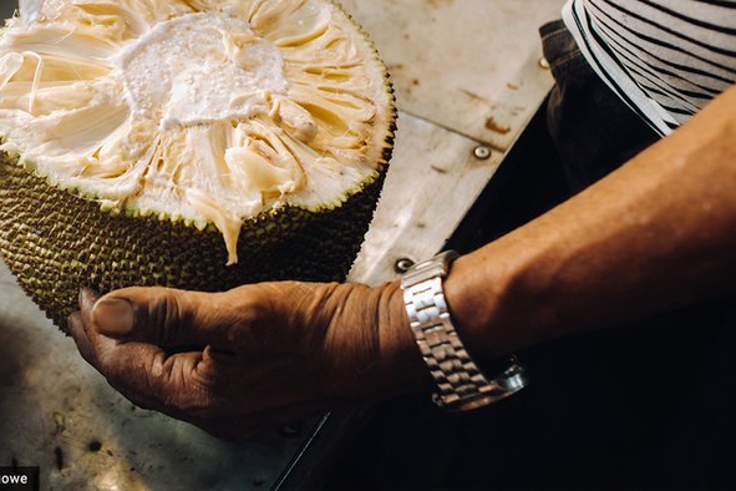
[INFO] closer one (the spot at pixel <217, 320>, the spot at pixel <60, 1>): The spot at pixel <217, 320>
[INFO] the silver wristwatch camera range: 60 cm
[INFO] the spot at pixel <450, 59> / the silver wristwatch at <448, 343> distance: 34 cm
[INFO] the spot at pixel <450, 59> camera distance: 90 cm
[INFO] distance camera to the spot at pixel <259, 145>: 66 cm
